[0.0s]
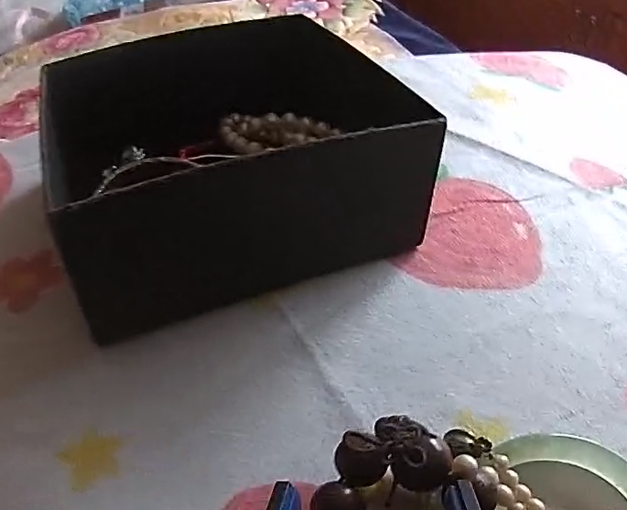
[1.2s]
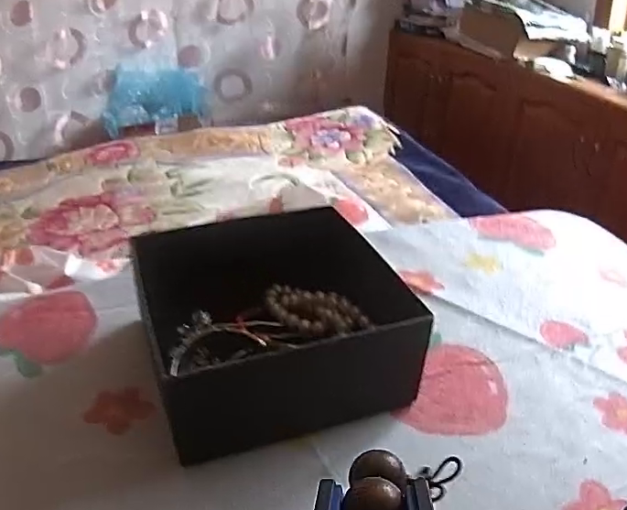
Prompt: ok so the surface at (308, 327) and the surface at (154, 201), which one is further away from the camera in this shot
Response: the surface at (154, 201)

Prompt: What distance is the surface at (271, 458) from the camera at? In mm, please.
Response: around 251 mm

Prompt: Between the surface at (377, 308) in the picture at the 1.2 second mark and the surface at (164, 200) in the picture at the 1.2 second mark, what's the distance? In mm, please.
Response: around 934 mm

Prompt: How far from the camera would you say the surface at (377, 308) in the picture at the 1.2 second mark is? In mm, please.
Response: around 309 mm

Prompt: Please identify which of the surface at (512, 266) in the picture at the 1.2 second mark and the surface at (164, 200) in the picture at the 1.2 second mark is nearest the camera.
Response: the surface at (512, 266) in the picture at the 1.2 second mark

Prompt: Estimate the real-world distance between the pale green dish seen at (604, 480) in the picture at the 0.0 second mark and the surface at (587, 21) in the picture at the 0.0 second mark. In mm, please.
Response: around 1500 mm

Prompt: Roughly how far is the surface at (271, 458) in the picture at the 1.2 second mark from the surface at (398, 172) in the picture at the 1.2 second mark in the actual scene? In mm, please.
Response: around 1133 mm

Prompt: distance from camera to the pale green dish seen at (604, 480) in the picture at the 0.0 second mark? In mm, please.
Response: around 141 mm

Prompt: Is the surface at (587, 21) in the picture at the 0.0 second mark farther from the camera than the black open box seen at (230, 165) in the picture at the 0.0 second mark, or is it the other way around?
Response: the surface at (587, 21) in the picture at the 0.0 second mark

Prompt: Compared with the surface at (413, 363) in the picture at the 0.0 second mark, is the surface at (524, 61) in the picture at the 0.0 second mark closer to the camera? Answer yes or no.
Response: no

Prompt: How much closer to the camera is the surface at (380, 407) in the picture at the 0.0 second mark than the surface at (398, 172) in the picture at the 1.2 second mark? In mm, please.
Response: 1161 mm

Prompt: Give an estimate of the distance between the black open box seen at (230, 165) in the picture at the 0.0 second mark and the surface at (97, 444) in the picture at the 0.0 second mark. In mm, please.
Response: around 89 mm

